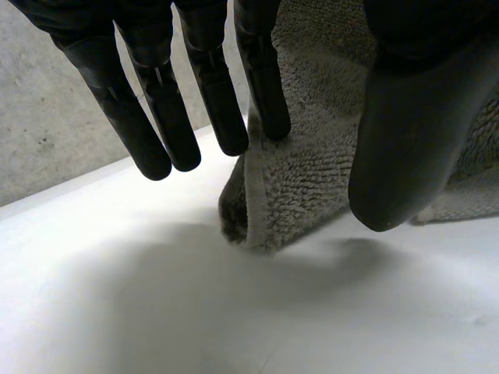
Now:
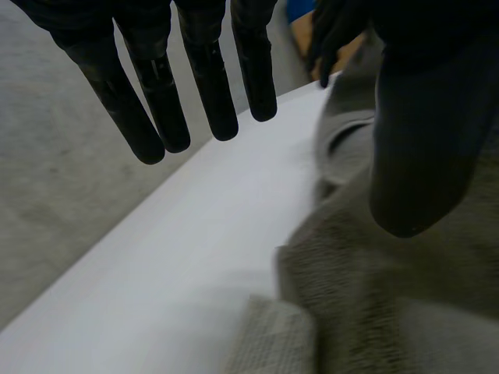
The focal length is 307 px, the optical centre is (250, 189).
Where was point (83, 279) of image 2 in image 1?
out of view
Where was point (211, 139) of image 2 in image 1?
hidden
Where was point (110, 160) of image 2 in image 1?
[25, 123]
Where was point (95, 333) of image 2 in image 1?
out of view
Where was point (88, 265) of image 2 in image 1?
out of view
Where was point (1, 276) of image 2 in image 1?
out of view
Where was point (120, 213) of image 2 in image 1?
[16, 192]
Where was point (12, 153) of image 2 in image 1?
out of view
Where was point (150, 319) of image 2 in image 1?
out of view
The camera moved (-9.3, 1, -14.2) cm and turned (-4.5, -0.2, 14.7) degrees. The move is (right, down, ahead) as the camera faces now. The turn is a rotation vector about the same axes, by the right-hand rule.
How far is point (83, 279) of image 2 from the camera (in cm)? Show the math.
Same point in image 1: out of view, so can't triangulate
Estimated depth: about 47.2 cm
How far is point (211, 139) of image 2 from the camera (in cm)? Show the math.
Same point in image 1: hidden, so can't triangulate
Estimated depth: about 85.6 cm
